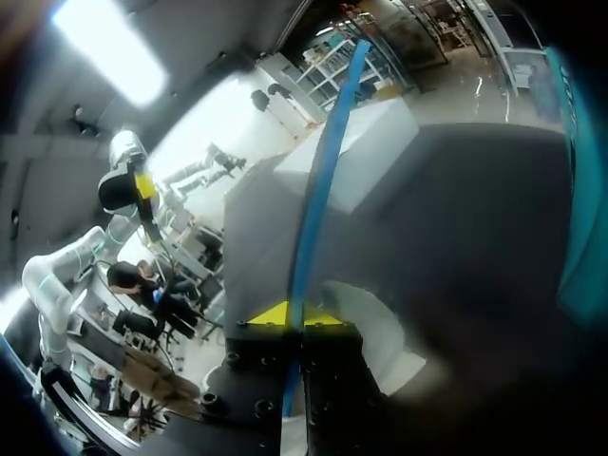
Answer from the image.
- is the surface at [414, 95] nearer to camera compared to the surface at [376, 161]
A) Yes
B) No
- B
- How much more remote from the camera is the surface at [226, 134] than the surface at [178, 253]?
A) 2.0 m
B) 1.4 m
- A
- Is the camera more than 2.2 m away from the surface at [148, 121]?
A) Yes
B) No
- A
